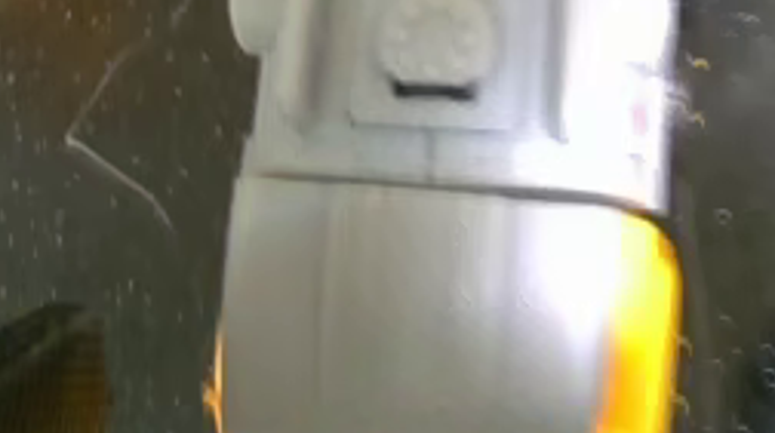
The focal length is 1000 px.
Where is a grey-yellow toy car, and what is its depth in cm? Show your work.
Position in the image: (450, 75)
Opposite edges: (245, 171), (667, 132)
Apparent span = sqrt((667 - 245)^2 + (171 - 132)^2) = 424 px
Real span: about 4.3 cm
Depth = focal length * real span / apparent span = 1000 * 4.3 / 424 = 10.1 cm
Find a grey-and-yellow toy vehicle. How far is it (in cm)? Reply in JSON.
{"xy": [456, 136], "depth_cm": 9.6}
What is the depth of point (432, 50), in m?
0.10
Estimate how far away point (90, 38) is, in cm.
17.2
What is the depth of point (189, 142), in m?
0.17
